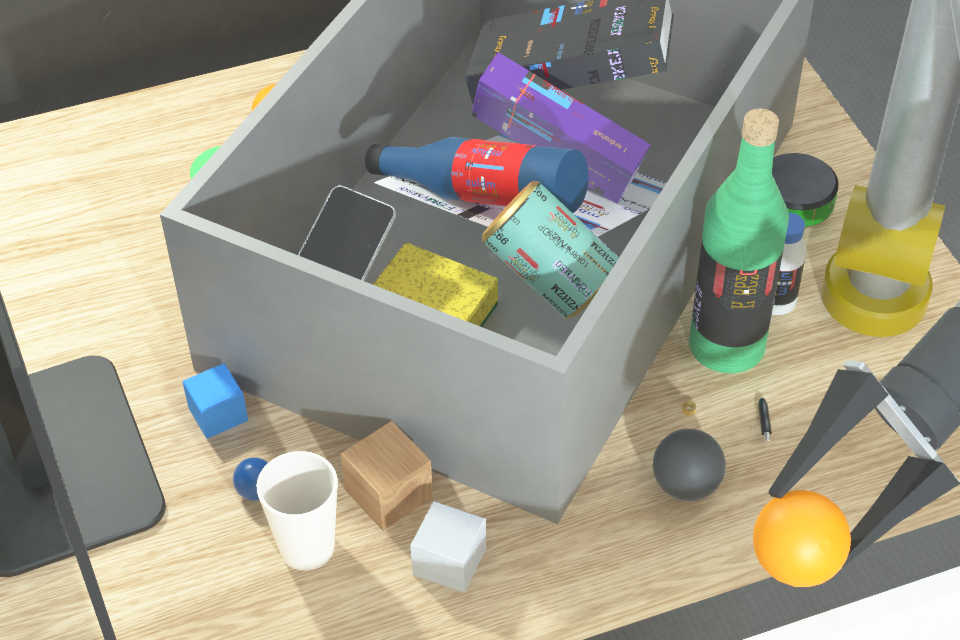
**What is the distance between the camera and the cup at pixel (x=300, y=494)?**
154 cm

**The spot at (x=402, y=58) closer than 100 cm to the lens?**
no

**Tell me: the cube at pixel (x=387, y=475) or the spot at (x=434, y=140), which is nearer the camera?**
the cube at pixel (x=387, y=475)

**Kindly provide the distance between the spot at (x=811, y=482) and the box at pixel (x=558, y=124).**
42 cm

**Of the box at pixel (x=558, y=124) and the spot at (x=282, y=58), which sits deeper in the scene?**
the spot at (x=282, y=58)

**i need the depth for the ball at pixel (x=248, y=477)**
156 cm

